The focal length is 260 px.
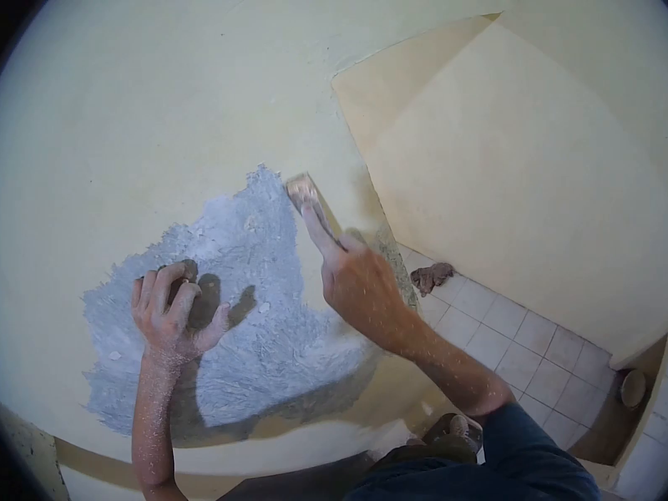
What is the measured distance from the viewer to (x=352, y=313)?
0.262 m

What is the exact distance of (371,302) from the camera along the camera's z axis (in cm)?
25.3

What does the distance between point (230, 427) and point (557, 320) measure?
95.35 inches

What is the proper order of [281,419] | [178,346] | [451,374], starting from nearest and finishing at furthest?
[178,346], [451,374], [281,419]

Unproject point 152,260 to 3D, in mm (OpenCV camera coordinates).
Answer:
(-196, 11, 226)

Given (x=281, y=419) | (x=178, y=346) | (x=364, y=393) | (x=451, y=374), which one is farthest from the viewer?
(x=364, y=393)

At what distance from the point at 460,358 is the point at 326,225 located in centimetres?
23.0

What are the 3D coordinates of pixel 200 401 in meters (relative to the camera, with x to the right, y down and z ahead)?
(-0.237, 0.259, 0.344)

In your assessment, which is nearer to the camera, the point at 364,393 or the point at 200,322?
the point at 200,322

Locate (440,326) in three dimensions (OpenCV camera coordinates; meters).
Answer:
(0.954, 0.695, 2.115)

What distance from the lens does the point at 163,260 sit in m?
0.234

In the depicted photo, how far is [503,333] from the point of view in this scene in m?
1.720

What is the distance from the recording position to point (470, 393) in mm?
259

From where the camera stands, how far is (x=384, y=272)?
268 millimetres

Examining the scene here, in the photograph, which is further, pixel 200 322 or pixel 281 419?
pixel 281 419

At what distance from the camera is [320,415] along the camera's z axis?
652mm

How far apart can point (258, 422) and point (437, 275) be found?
2.145 meters

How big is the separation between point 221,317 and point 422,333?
0.702 ft

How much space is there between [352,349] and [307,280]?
0.277 metres

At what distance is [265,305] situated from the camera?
0.356 meters

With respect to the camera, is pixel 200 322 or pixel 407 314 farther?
pixel 200 322

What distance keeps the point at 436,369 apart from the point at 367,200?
266 mm

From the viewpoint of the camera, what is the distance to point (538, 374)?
145.5 cm
